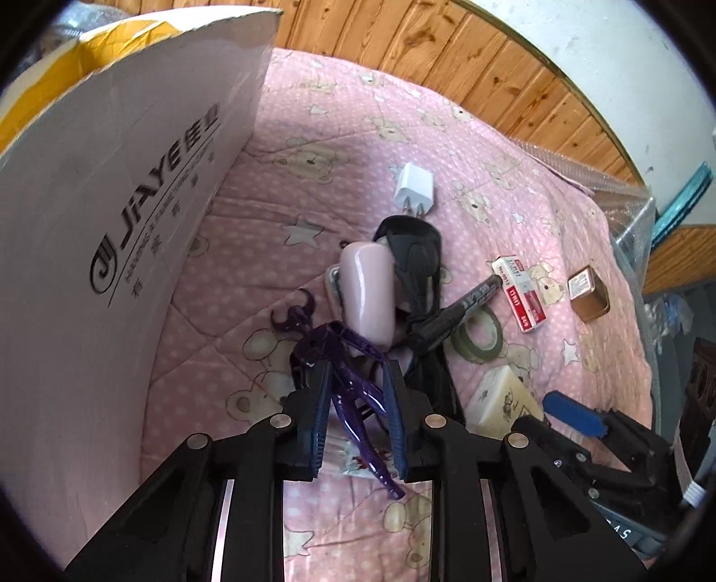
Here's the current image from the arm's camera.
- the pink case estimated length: 0.050 m.
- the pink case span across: 0.027 m.
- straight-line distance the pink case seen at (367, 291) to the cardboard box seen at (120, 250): 0.109 m.
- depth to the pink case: 0.134 m.
